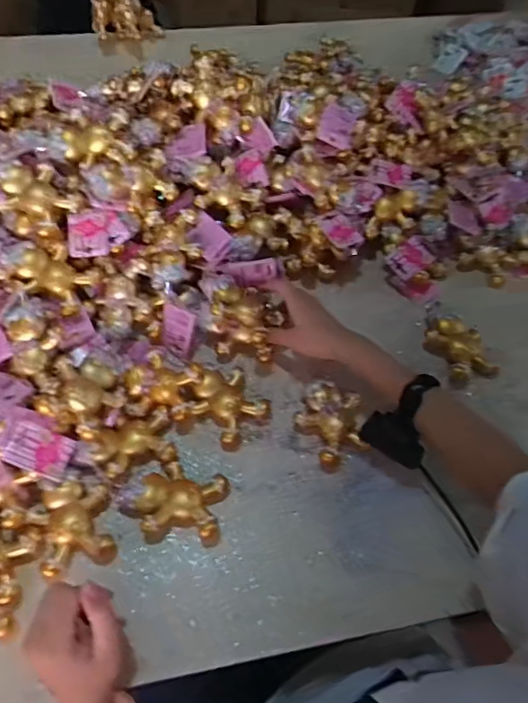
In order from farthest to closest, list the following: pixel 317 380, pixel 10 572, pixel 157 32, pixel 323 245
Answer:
pixel 157 32 → pixel 323 245 → pixel 317 380 → pixel 10 572

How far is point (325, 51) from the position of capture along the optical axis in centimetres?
104.9

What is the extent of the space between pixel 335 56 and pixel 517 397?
749mm

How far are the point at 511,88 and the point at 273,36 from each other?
0.485 m

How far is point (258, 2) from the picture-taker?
6.698 ft

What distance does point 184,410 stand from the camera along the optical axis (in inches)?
23.34

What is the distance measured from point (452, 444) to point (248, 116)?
49.3 centimetres

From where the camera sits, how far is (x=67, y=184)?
26.48 inches

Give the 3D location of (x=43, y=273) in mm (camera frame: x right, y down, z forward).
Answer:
(-262, -93, 620)

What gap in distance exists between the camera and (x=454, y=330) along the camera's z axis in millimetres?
684

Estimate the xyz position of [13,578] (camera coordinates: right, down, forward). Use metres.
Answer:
(-0.243, 0.220, 0.505)

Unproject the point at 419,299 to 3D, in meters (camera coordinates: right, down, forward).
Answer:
(0.210, -0.071, 0.706)

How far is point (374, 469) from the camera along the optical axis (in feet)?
1.927

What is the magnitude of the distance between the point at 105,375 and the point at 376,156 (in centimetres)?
49.6

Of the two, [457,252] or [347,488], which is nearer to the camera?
[347,488]

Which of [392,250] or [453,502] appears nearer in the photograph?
[453,502]

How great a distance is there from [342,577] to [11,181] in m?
0.596

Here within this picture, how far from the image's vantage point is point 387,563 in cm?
55.4

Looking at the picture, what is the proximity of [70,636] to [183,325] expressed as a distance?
35.2 cm

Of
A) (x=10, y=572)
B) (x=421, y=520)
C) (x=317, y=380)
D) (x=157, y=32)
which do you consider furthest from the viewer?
(x=157, y=32)

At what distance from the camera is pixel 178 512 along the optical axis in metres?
0.543

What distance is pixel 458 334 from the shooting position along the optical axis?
686 mm
